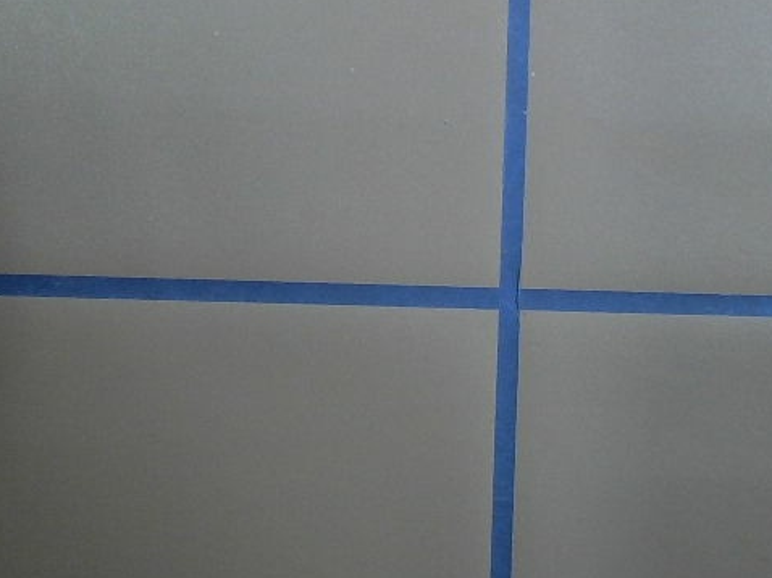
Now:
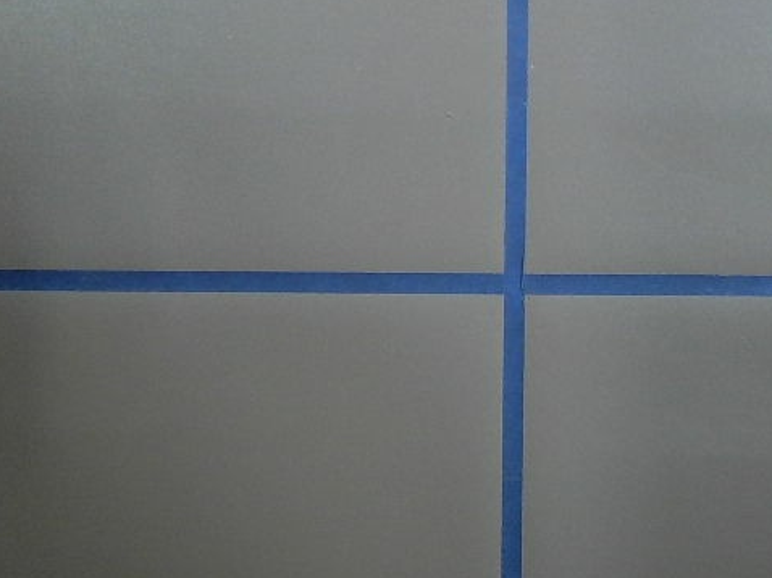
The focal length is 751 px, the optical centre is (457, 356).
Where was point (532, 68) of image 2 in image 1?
[532, 75]
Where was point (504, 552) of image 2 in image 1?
[493, 573]
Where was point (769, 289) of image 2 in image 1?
[769, 310]
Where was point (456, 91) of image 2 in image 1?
[453, 97]
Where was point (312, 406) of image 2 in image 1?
[298, 420]
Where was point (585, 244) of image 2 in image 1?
[583, 259]
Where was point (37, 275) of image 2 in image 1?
[10, 279]
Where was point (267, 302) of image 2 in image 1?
[252, 312]
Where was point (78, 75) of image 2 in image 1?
[55, 68]
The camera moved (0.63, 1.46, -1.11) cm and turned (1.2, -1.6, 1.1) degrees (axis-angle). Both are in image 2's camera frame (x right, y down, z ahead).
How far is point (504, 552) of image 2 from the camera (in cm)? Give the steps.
Match in image 1: (493, 573)
Lens distortion: small
Corrected for the turn = (493, 573) rotated by (-1.2, 1.6, -1.1) degrees = (519, 590)
Disparity in y = 590 − 552 = 38 px
Pixels from centre = 590 − 356 = 234 px
Depth = (focal length × move down − pixels from centre × move ahead) ÷ disparity = (751 × 1.46 − 234 × (-1.11)) ÷ 38 = (1096.46 − (-259.74)) ÷ 38 = 1356.2 ÷ 38 = 35.7 cm
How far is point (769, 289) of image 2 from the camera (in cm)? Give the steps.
Match in image 1: (769, 310)
Lens distortion: small
Corrected for the turn = (769, 310) rotated by (-1.2, 1.6, -1.1) degrees = (793, 319)
Disparity in y = 319 − 289 = 30 px
Pixels from centre = 319 − 356 = -37 px
Depth = (focal length × move down − pixels from centre × move ahead) ÷ disparity = (751 × 1.46 − (-37) × (-1.11)) ÷ 30 = (1096.46 − 41.07) ÷ 30 = 1055.39 ÷ 30 = 35.2 cm
